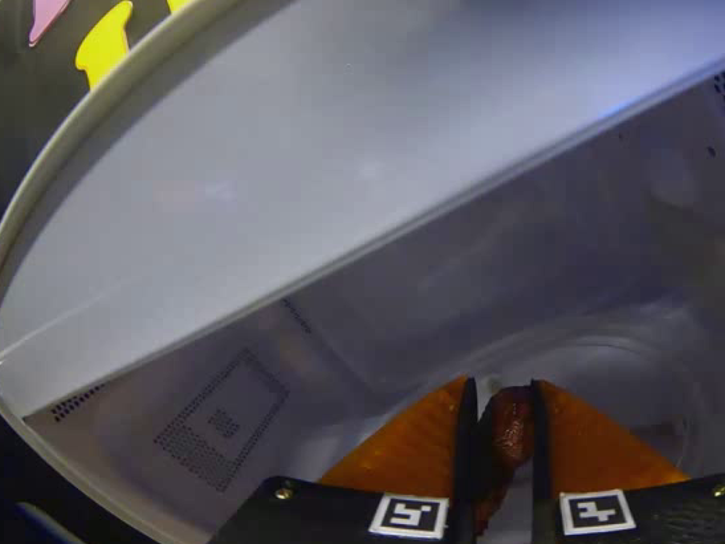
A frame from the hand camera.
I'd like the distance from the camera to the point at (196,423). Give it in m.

The camera is 0.256 metres from the point at (196,423).

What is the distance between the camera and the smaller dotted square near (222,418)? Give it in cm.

Looks like 27.6 centimetres.

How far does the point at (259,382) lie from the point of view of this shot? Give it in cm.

I'd say 31.8 centimetres.

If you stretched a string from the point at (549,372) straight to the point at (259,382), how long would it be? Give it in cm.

20.8 centimetres or so.

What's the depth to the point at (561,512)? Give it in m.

It's 0.066 metres away.

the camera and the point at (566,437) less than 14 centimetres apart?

yes

